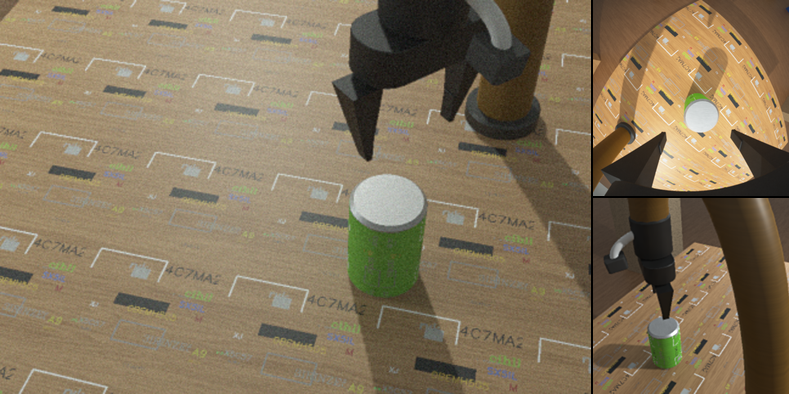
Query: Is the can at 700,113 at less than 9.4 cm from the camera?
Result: no
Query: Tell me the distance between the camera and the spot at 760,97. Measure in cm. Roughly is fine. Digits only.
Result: 31
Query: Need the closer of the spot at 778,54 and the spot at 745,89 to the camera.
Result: spot at 745,89
